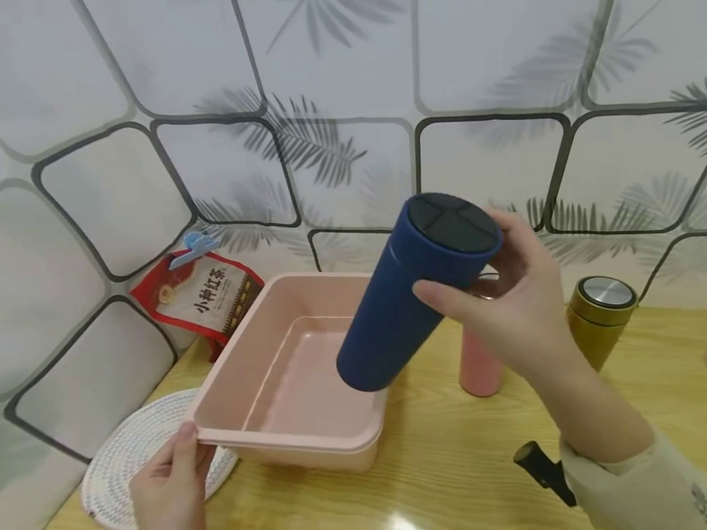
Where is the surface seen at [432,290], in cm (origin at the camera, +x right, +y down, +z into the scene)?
(4.6, 1.7, 20.1)

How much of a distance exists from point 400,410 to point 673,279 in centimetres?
51.1

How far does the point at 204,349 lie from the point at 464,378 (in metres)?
0.445

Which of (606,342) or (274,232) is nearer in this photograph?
(606,342)

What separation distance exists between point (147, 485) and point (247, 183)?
436mm

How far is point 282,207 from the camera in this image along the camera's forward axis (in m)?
0.595

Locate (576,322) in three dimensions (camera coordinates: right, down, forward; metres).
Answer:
(0.265, 0.076, 0.393)

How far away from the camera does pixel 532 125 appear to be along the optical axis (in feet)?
1.384

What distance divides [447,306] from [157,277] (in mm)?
465

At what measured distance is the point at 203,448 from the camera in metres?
0.413

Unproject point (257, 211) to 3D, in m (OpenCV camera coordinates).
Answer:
(-0.158, -0.099, 0.619)

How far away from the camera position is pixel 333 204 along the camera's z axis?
0.561 metres

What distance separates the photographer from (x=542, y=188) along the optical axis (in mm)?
473

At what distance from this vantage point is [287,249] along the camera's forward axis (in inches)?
26.25

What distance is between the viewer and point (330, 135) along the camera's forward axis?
48.5 centimetres

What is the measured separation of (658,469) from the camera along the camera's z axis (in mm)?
201

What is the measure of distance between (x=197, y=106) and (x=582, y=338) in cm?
59.3

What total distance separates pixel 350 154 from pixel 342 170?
0.097ft

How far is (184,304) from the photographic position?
1.895 feet
